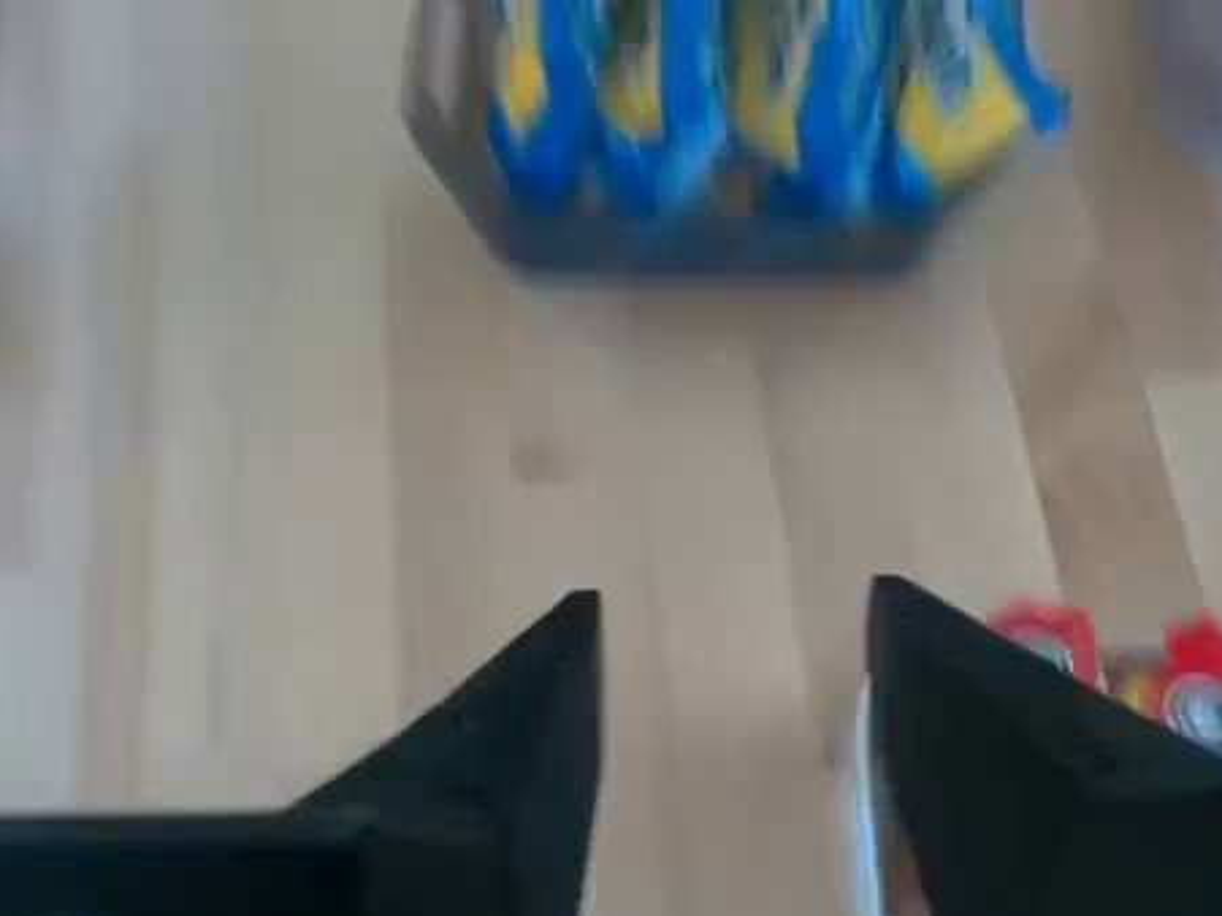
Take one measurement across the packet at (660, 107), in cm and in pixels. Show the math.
Real size ~ 3.5 cm
Edge pixels: (602, 107), (724, 107)
Size in the image = 724 - 602 = 122 px
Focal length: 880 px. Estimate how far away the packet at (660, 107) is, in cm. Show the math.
Distance from the camera = focal length * real size / size in the image = 880 * 3.5 / 122 = 25.2 cm
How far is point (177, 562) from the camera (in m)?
0.313
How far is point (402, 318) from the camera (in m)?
0.330
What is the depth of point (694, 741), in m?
0.293
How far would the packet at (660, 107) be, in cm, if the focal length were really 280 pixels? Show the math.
Distance from the camera = focal length * real size / size in the image = 280 * 3.5 / 122 = 8.0 cm
